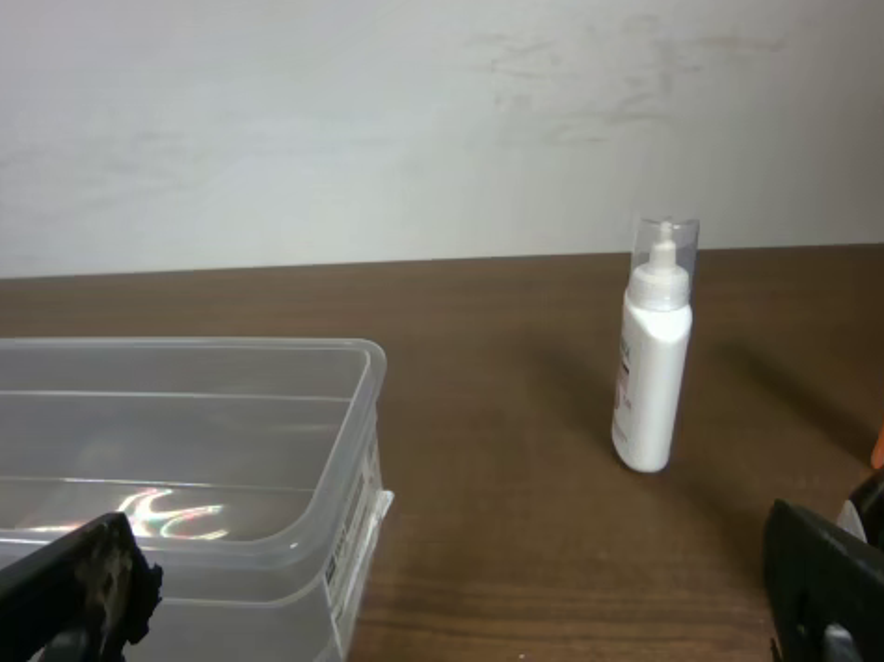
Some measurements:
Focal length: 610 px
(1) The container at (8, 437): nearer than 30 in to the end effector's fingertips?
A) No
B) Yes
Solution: B
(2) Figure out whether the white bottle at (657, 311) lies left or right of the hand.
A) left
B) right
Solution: B
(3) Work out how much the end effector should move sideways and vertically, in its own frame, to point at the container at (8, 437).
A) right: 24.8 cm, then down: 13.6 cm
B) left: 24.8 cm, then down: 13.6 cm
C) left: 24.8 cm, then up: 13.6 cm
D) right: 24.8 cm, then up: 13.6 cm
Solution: B
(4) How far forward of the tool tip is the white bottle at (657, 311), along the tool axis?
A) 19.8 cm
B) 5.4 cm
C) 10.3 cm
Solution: A
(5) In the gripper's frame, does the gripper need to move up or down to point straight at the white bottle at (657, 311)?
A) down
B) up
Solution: A
